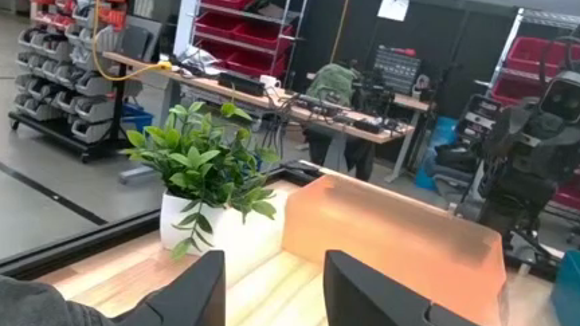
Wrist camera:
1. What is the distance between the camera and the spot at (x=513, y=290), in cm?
61.2
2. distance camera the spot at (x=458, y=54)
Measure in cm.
428.4
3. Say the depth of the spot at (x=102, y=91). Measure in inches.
116.1
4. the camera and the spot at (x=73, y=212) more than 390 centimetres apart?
Nope
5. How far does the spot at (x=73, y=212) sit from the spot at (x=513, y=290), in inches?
87.3
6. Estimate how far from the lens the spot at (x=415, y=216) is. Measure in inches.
25.0
